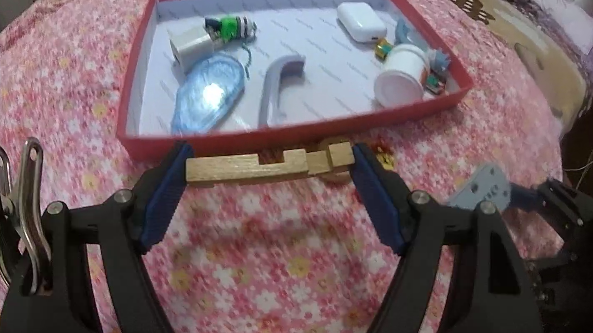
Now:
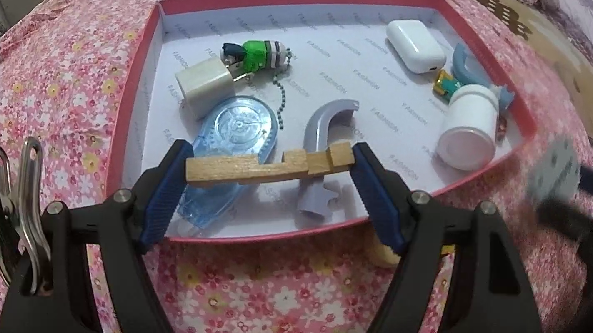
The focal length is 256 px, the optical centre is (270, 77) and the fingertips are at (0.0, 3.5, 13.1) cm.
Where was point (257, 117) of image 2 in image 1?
[229, 68]
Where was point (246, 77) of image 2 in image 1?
[222, 42]
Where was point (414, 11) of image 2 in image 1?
out of view
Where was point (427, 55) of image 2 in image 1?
[368, 27]
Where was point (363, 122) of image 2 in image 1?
[312, 75]
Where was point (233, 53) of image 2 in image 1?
[212, 25]
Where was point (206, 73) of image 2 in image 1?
[193, 36]
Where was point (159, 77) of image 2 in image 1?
[155, 46]
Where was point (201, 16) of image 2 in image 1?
[187, 2]
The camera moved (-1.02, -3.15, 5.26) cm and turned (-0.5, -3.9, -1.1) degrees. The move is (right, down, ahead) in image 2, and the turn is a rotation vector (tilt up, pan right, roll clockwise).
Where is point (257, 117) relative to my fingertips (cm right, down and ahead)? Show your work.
Match in image 1: (229, 68)
Lens distortion: small
Without the rotation = (229, 68) rotated by (0.5, 3.9, 1.1) degrees = (247, 65)
Parallax in y = 65 - 117 = -52 px
Pixels from centre = 65 - 77 = -12 px
Depth = (focal length · move down - pixels from centre · move ahead) / parallax = (256 · (-3.15) - (-12) · 5.26) / (-52) = (-806.4 - (-63.12)) / (-52) = -743.28 / (-52) = 14.3 cm
Right of the camera = (x - centre x) · depth / focal length = (257 - 270) · 14.3 / 256 = -0.7 cm
Down from the camera = (y - centre y) · depth / focal length = (117 - 77) · 14.3 / 256 = 2.2 cm
Offset = (right, down, depth) - fingertips = (-0.7, 2.2, 14.3) - (0.0, 3.5, 13.1) = (-0.7, -1.3, 1.2) cm
If I closed now, would that point be between the fingertips? no
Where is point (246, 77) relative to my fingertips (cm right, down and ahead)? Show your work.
Match in image 1: (222, 42)
Lens distortion: small
Without the rotation = (222, 42) rotated by (0.5, 3.9, 1.1) degrees = (240, 39)
Parallax in y = 39 - 77 = -38 px
Pixels from centre = 39 - 77 = -38 px
Depth = (focal length · move down - pixels from centre · move ahead) / parallax = (256 · (-3.15) - (-38) · 5.26) / (-38) = (-806.4 - (-199.88)) / (-38) = -606.52 / (-38) = 16.0 cm
Right of the camera = (x - centre x) · depth / focal length = (246 - 270) · 16.0 / 256 = -1.5 cm
Down from the camera = (y - centre y) · depth / focal length = (77 - 77) · 16.0 / 256 = 0.0 cm
Offset = (right, down, depth) - fingertips = (-1.5, 0.0, 16.0) - (0.0, 3.5, 13.1) = (-1.5, -3.5, 2.9) cm
If I closed now, would that point be between the fingertips? no
